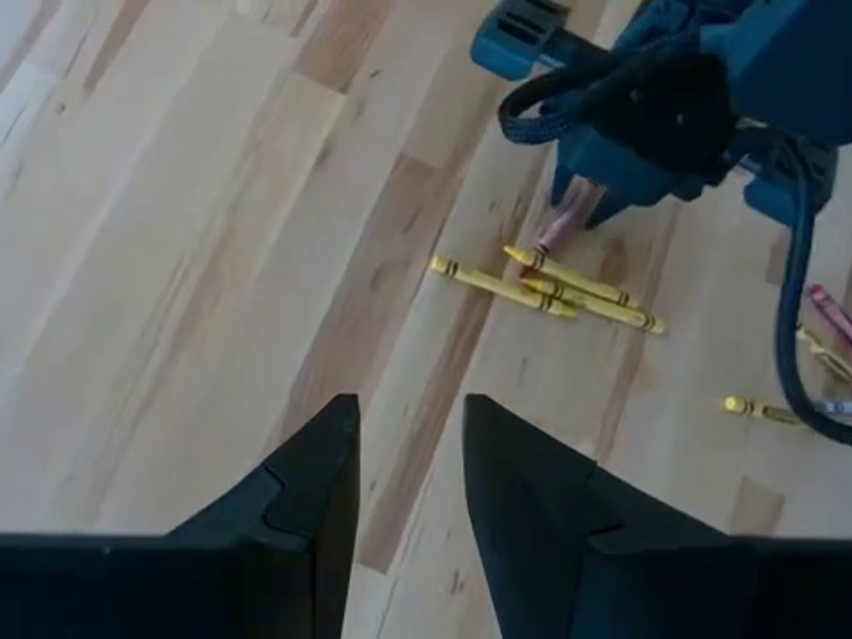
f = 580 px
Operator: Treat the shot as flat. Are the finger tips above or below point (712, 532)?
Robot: In the shot, the finger tips are above point (712, 532).
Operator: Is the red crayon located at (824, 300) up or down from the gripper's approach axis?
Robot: In the end effector's frame, the vertical direction toward the red crayon located at (824, 300) is down.
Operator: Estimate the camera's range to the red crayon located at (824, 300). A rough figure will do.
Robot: Somewhere near 37 centimeters.
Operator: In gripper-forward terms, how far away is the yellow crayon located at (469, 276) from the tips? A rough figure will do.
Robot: Around 23 centimeters to go.
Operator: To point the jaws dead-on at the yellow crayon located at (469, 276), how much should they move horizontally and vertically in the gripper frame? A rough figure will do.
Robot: Move the gripper 5 centimeters right and 3 centimeters down.
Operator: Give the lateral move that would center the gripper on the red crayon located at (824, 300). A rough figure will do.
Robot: 29 centimeters right, roughly.
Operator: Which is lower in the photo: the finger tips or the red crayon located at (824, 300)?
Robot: The finger tips are lower in the photo.
